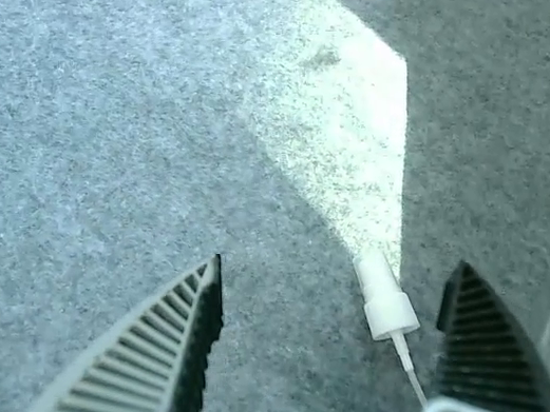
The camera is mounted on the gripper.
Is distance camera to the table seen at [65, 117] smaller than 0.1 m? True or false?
False.
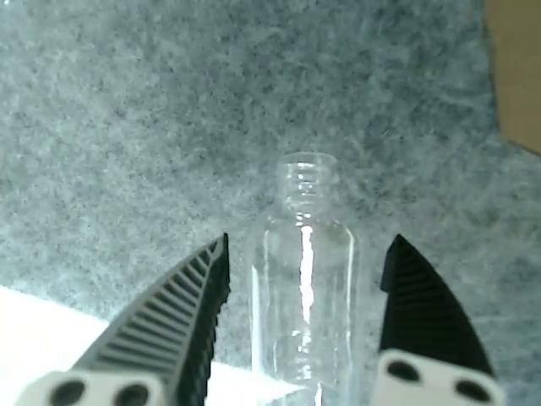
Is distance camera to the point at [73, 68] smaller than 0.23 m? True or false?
True.
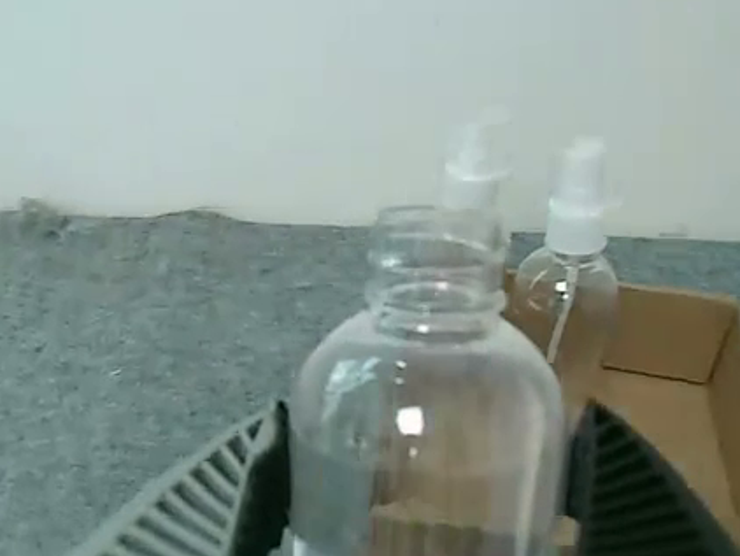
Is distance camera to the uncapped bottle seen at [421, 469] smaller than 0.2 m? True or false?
True.
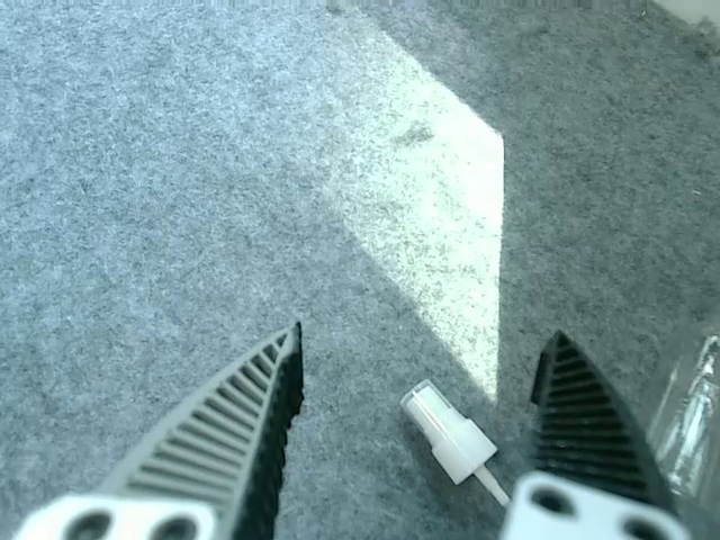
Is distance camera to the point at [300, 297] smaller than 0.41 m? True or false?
True.
